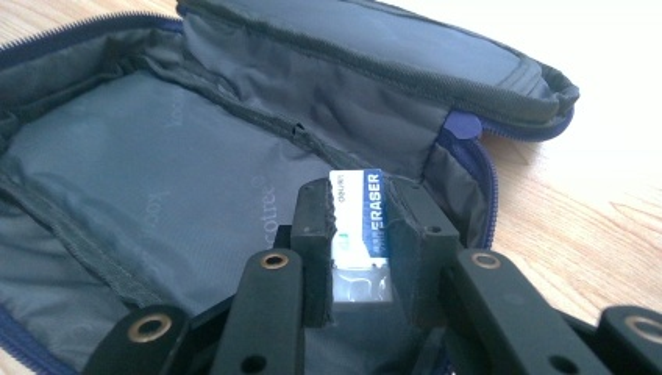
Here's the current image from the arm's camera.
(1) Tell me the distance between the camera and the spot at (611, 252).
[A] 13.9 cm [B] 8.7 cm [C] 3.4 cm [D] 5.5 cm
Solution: A
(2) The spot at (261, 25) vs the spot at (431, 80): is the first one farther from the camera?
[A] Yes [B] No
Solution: A
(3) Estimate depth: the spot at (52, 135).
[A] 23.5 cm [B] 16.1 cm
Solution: B
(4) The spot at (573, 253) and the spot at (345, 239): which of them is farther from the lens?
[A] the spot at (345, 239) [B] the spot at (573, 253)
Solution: B
